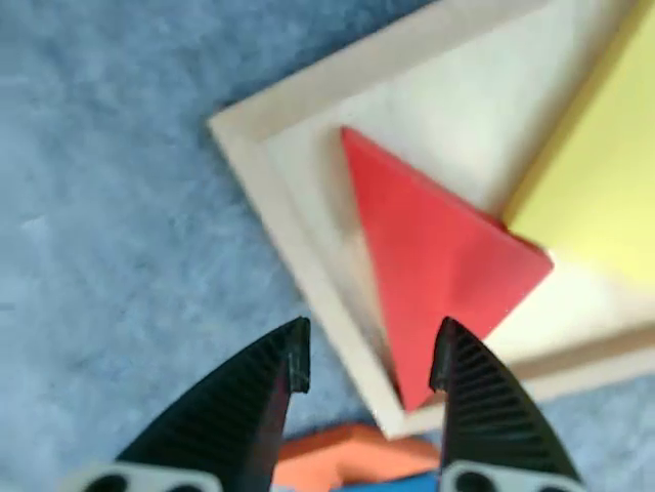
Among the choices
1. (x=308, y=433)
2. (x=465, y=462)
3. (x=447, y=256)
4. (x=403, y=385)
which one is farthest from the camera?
(x=308, y=433)

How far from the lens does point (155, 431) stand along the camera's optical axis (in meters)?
0.08

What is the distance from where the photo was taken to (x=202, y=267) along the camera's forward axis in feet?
0.47

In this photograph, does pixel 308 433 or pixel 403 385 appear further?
pixel 308 433

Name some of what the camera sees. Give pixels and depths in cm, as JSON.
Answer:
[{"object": "square wooden tray", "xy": [297, 236], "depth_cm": 13.3}, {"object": "red triangle", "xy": [429, 255], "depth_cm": 12.9}]

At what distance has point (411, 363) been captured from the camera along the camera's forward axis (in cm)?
14.8

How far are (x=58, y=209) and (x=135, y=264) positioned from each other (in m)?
0.03

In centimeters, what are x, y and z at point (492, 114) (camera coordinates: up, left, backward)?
(3.3, -3.9, -11.7)

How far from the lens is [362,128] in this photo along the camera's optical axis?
0.12 m

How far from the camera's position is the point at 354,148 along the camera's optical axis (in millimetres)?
116

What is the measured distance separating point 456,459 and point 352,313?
0.07 m

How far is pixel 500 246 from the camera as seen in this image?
0.12 m

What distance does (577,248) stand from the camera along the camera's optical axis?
12.4 centimetres

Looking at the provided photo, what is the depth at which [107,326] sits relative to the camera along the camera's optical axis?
0.518 ft

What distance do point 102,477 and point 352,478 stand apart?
0.12m

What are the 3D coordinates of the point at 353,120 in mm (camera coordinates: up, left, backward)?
(32, -3, -119)

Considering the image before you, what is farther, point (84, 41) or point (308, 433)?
point (308, 433)

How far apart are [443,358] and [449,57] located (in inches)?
2.76
